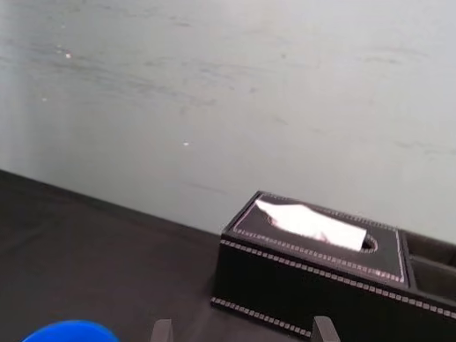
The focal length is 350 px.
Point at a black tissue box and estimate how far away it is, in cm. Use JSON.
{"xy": [404, 299], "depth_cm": 29.1}
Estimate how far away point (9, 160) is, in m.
0.990
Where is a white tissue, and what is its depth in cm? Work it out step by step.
Position in the image: (297, 219)
Edge pixels: (258, 207), (364, 238)
Apparent size = √((364 − 258)² + (238 − 207)²) = 110 px
Physical size ≈ 11.3 cm
Depth = focal length × physical size / apparent size = 350 × 11.3 / 110 = 36.0 cm
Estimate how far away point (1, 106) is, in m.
0.920
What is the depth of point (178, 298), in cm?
38.5
